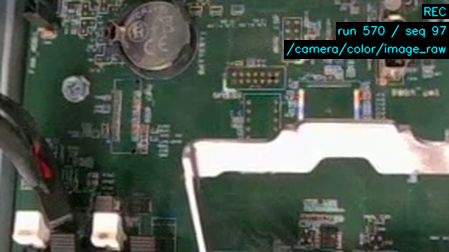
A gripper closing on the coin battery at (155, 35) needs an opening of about twenty-one millimetres.
